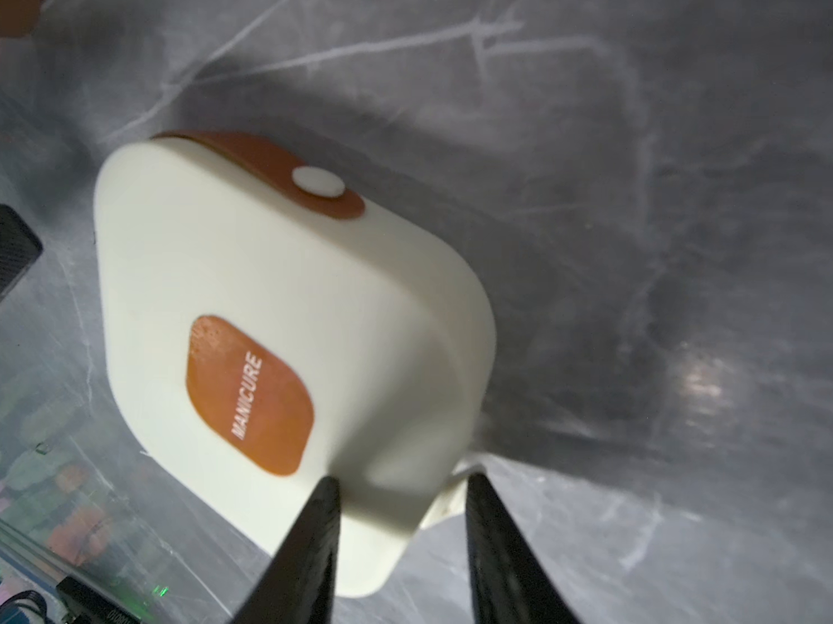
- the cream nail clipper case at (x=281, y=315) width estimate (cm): 10.2
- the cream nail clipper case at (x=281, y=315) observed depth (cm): 8.0
